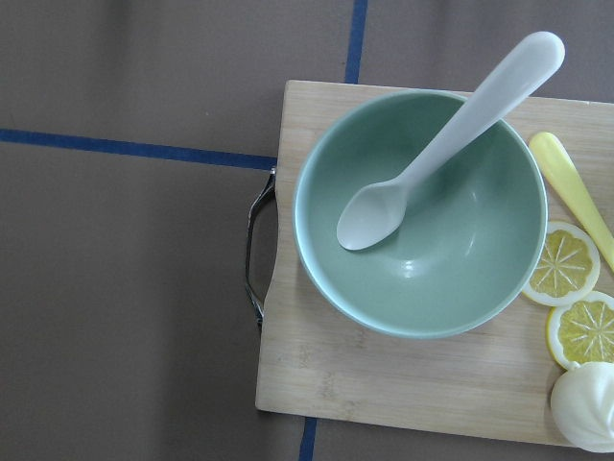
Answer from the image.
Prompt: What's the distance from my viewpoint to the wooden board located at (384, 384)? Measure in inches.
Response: 12.4 in

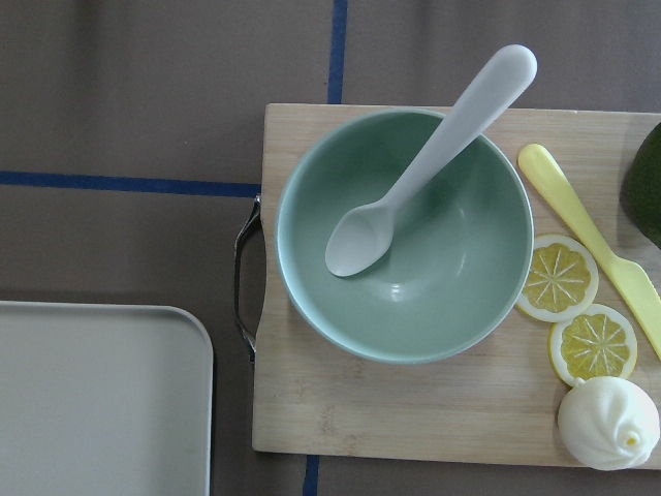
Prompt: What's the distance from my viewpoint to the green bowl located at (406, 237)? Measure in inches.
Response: 12.0 in

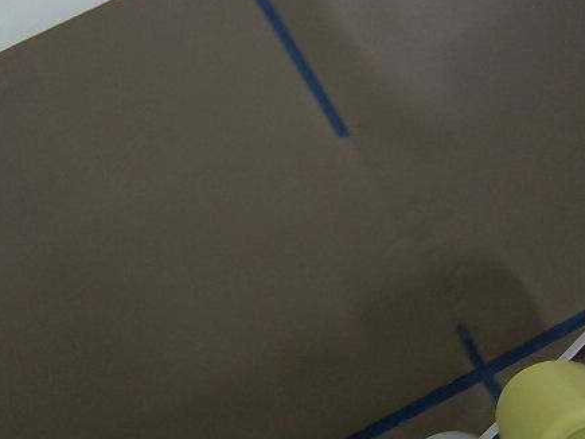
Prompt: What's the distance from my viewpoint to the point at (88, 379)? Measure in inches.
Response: 17.9 in

